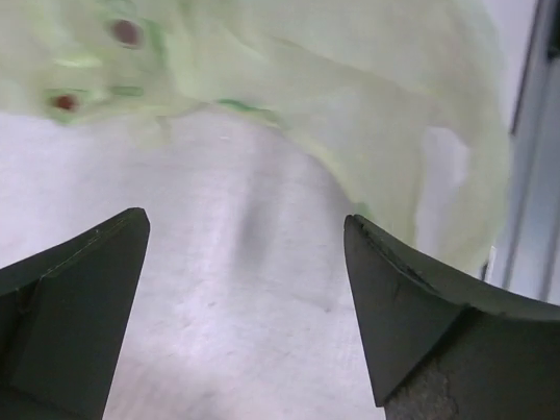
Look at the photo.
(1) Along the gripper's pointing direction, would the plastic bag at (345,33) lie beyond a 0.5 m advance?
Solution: no
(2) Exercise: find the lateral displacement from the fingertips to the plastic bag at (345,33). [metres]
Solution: right: 0.072 m
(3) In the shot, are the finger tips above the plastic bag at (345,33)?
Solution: no
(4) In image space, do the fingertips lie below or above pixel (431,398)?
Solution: above
